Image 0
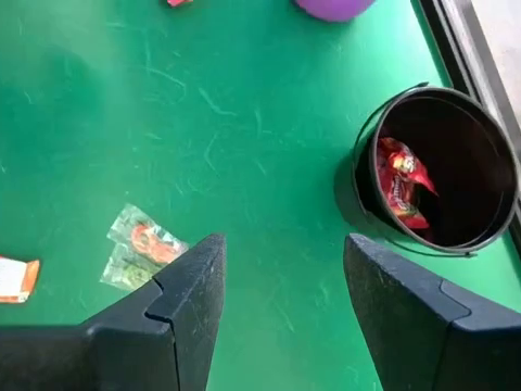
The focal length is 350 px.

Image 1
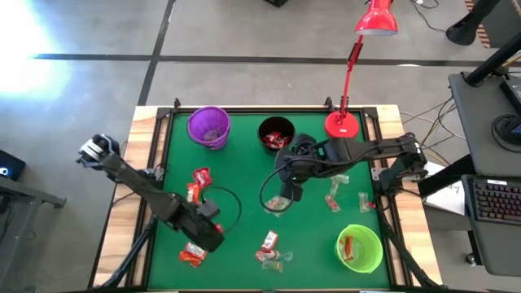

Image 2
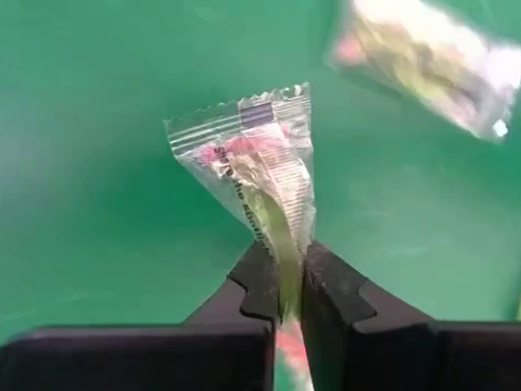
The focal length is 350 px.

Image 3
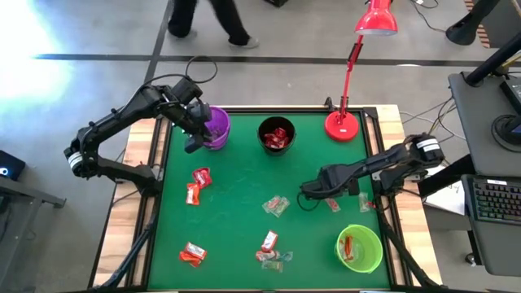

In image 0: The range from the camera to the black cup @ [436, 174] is 38.9 cm.
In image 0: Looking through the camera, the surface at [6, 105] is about 33.9 cm away.
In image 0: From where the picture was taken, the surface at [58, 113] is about 34.9 cm away.
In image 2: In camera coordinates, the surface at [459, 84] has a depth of 12.9 cm.
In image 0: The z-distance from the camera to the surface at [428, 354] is 6.5 cm.
